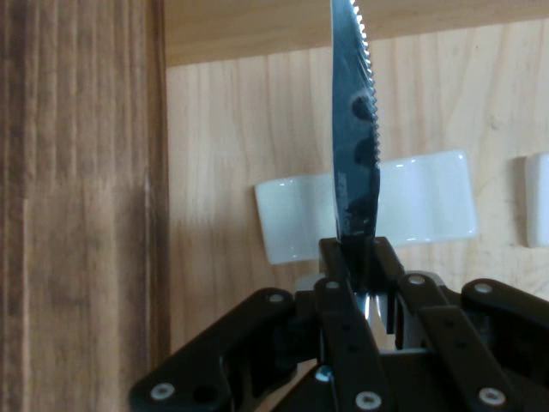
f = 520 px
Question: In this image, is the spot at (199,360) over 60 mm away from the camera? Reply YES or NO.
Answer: YES

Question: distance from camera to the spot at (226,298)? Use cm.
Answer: 28.0

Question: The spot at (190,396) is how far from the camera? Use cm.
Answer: 10.2

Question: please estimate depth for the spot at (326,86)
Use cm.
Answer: 27.9

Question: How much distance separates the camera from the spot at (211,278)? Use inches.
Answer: 11.1

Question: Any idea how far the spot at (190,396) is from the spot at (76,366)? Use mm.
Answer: 96

